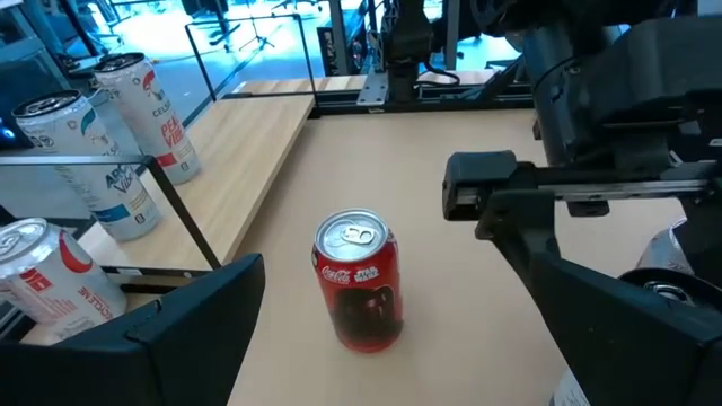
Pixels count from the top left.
| point (424, 215) observed depth | 475 millimeters |
| shallower of point (161, 354) and point (352, 125) | Point (161, 354) |
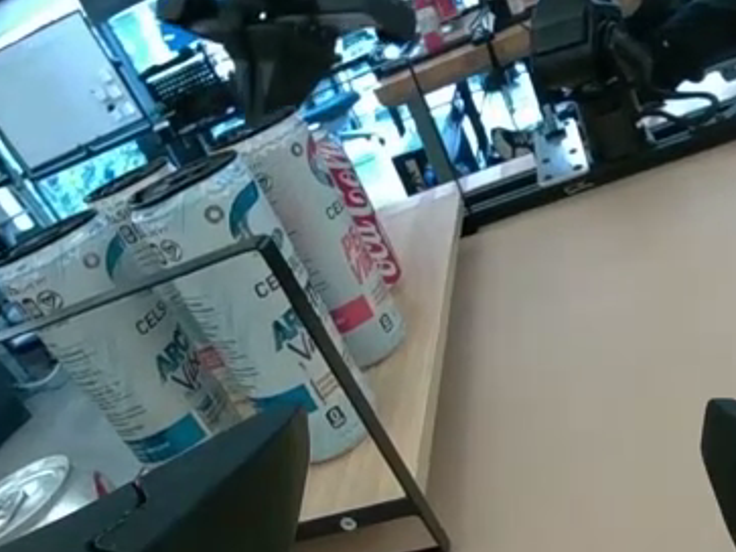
| point (700, 327) observed depth | 383 millimeters |
| shallower of point (443, 419) and point (499, 461) | Point (499, 461) |
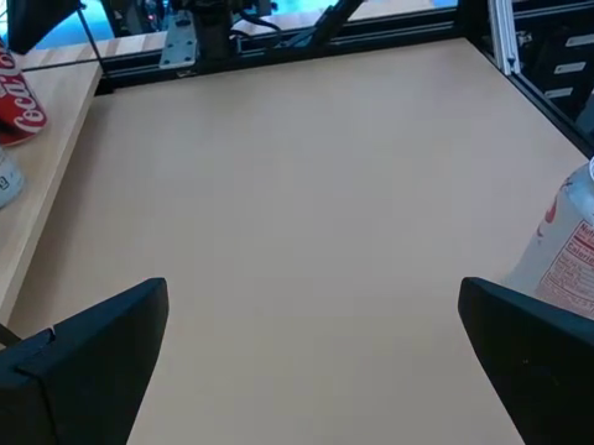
| point (56, 104) observed depth | 479 millimeters |
| shallower of point (69, 219) and point (452, 76) | Point (69, 219) |
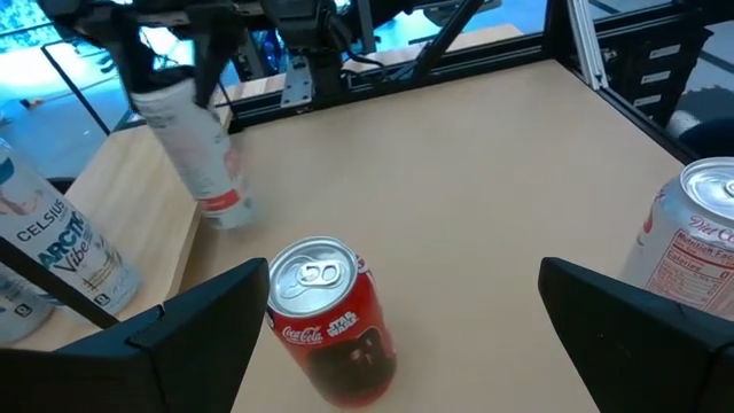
| point (336, 319) observed depth | 198 millimeters |
| shallower of point (45, 139) and point (138, 218) | Point (138, 218) |
